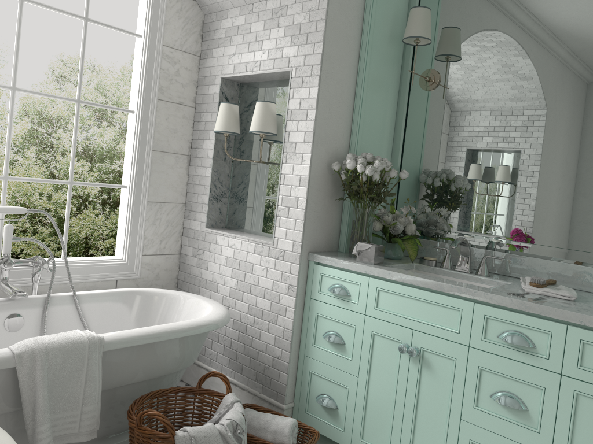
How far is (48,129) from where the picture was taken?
8.00m

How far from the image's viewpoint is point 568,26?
2.87 metres

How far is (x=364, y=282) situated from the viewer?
9.34 ft

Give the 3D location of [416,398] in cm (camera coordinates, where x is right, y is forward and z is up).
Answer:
(61, 260, -101)

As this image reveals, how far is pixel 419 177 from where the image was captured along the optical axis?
345 cm

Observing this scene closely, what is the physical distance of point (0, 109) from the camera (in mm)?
7476

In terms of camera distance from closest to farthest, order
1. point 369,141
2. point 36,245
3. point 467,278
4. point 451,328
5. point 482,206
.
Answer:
point 451,328, point 467,278, point 482,206, point 369,141, point 36,245

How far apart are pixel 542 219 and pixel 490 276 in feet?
1.43

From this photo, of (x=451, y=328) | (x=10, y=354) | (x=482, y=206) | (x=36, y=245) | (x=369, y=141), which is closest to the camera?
(x=10, y=354)

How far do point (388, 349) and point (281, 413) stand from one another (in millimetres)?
868

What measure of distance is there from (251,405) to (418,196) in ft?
5.57

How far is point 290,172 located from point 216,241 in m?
0.83

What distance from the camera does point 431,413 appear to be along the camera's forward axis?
2.55m

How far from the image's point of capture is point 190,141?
386 centimetres

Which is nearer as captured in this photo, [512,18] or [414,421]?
[414,421]

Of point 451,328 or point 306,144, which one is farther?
point 306,144

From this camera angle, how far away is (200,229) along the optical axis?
3.75 m

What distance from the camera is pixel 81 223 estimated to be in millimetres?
8534

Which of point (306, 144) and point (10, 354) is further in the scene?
point (306, 144)

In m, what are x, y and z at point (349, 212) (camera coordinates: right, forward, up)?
(0.34, 3.30, -0.08)

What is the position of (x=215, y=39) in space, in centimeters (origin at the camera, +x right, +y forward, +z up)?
(-59, 375, 118)

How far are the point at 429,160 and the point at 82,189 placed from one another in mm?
6732

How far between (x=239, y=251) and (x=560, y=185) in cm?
199
